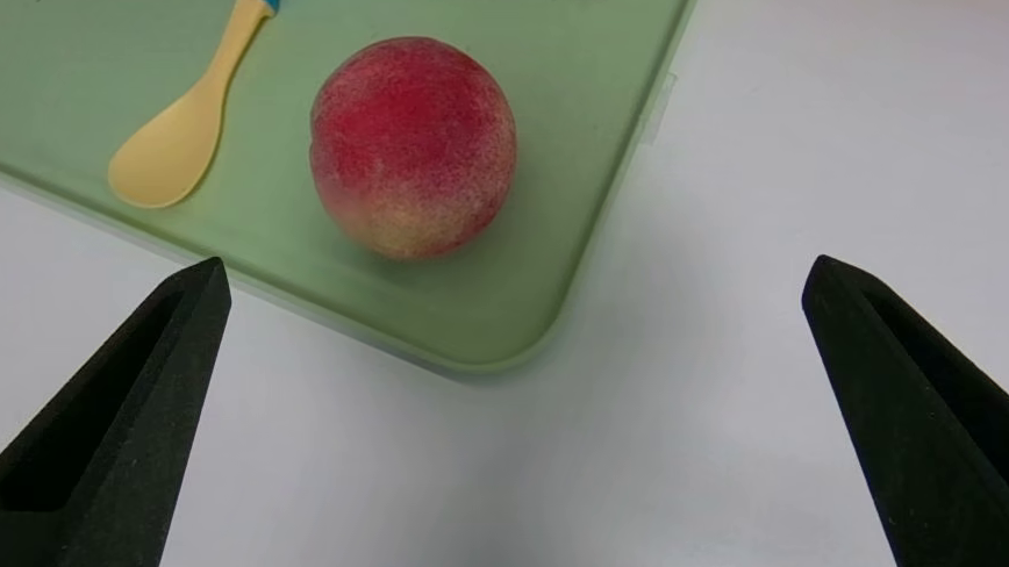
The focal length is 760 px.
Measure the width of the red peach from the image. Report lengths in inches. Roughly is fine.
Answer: 3 inches
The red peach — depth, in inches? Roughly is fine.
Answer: 9 inches
